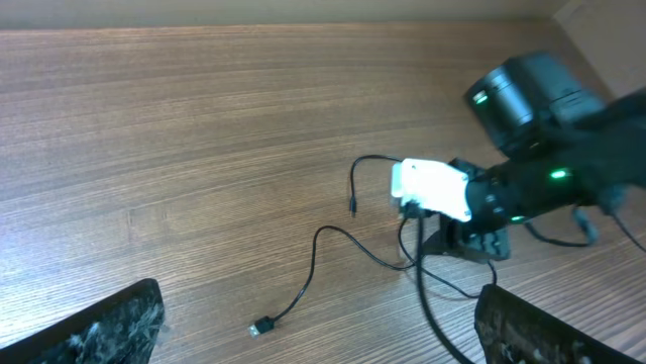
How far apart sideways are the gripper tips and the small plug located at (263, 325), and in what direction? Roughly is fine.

left 0.06m

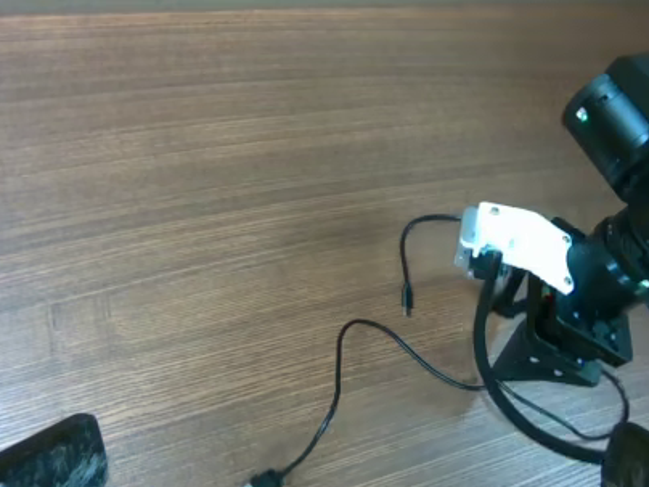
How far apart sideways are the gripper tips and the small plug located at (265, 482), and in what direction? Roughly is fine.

left 0.06m

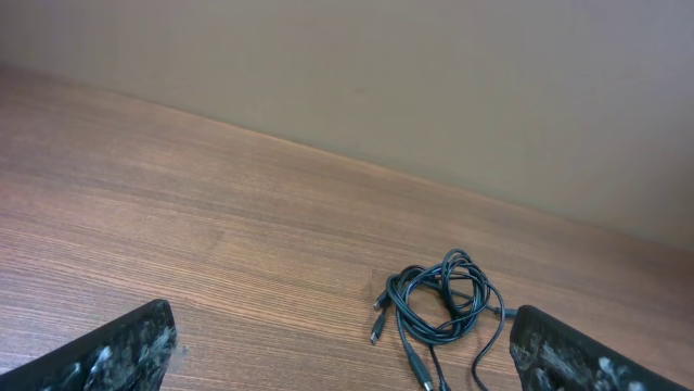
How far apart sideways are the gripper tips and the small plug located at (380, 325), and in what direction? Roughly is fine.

right 0.03m

